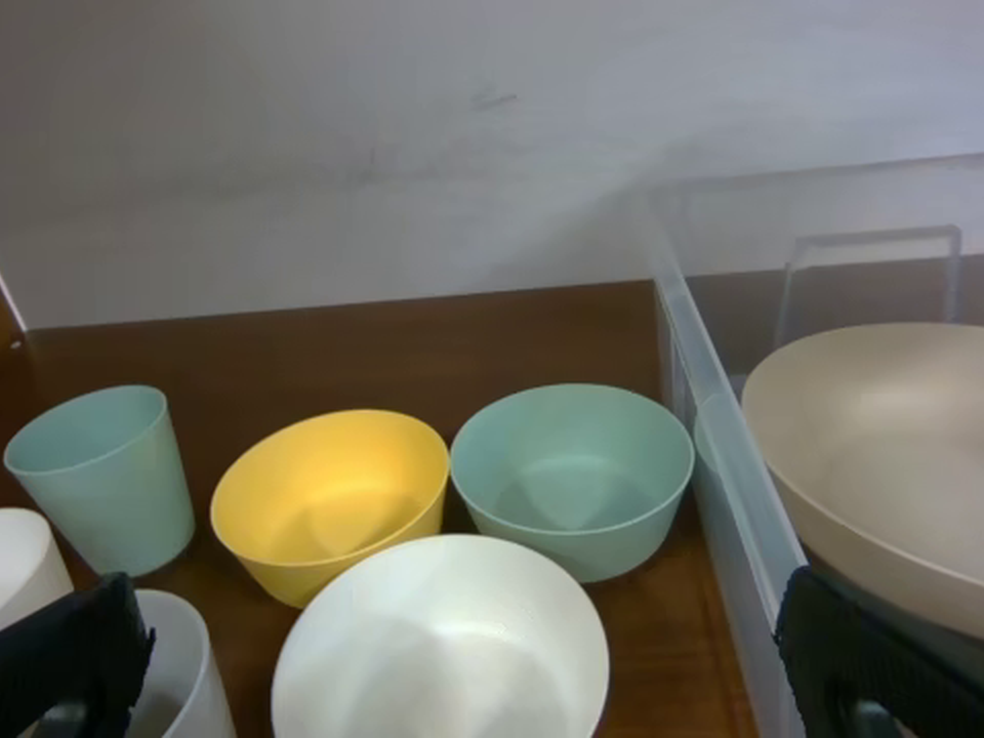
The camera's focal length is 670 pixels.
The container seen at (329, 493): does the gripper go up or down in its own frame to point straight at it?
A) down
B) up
A) down
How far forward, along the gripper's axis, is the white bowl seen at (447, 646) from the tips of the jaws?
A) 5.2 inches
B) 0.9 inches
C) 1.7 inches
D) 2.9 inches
A) 5.2 inches
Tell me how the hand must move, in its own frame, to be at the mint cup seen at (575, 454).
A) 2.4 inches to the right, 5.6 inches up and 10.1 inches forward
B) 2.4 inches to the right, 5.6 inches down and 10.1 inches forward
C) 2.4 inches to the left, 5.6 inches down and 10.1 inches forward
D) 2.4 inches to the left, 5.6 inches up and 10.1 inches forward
B) 2.4 inches to the right, 5.6 inches down and 10.1 inches forward
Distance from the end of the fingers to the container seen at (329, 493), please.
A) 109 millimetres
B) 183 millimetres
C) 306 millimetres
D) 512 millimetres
C) 306 millimetres
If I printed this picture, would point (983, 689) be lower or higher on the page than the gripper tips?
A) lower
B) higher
A) lower
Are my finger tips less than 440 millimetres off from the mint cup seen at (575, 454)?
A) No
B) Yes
B) Yes
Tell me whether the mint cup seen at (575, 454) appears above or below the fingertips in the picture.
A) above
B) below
A) above
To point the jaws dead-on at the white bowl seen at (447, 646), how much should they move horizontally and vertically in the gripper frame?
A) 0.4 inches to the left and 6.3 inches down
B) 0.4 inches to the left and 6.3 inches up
A) 0.4 inches to the left and 6.3 inches down
